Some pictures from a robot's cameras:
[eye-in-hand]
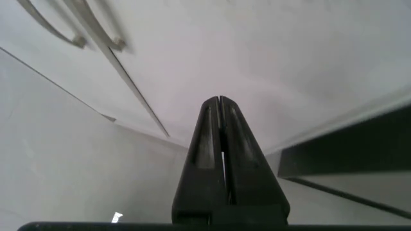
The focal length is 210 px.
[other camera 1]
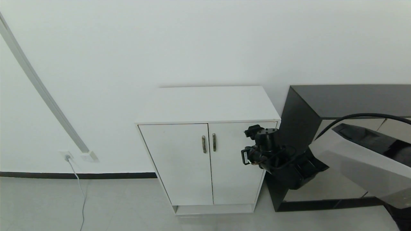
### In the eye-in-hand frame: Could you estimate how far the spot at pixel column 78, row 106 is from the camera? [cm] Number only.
96.0

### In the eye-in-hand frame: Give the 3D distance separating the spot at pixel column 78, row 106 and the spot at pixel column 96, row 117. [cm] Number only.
9.7

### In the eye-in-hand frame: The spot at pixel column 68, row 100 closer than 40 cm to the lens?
No

